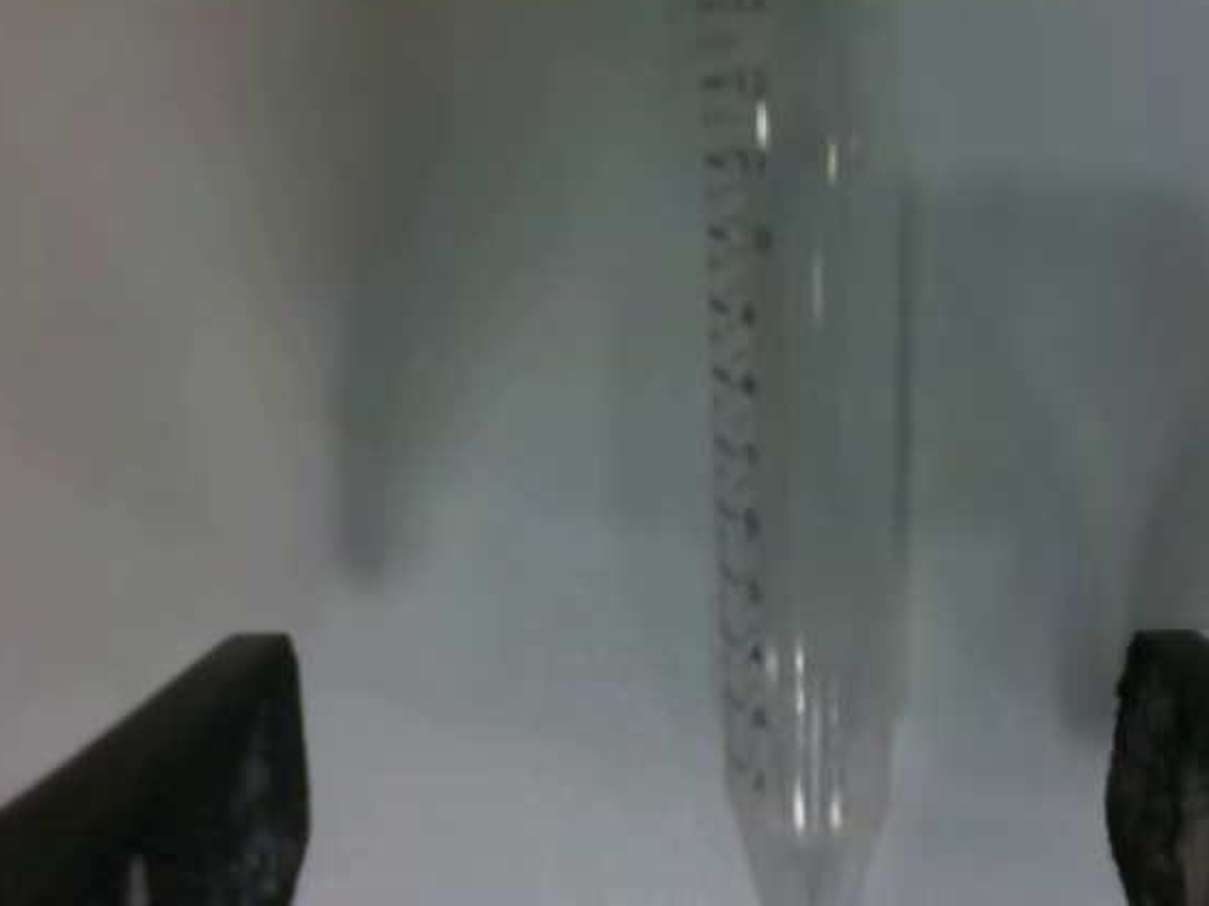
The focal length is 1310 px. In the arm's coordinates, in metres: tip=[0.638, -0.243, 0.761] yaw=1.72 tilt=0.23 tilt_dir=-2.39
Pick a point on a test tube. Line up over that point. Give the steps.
Test tube: pixel (799, 411)
Spot straight below the gripper: (702, 665)
Gap right in the picture ≈ 0.009 m
Gap up in the picture ≈ 0.027 m
Picture right, in the arm's axes = (cos(yaw), sin(yaw)) = (cos(1.72), sin(1.72)) = (-0.149, 0.989)
Picture up, in the arm's axes = (-sin(yaw), cos(yaw)) = (-0.989, -0.149)
Move = gap right × picture right + gap up × picture up = 0.009 × (-0.149, 0.989) + 0.027 × (-0.989, -0.149) = (-0.028, 0.005) m
New position = tip + move = (0.638, -0.243) + (-0.028, 0.005) = (0.610, -0.238) m
Length of the move = √((-0.028)² + 0.005²) = 0.028 m
Lined up already (within 0.02 m)? 0.028 ≥ 0.02, so no
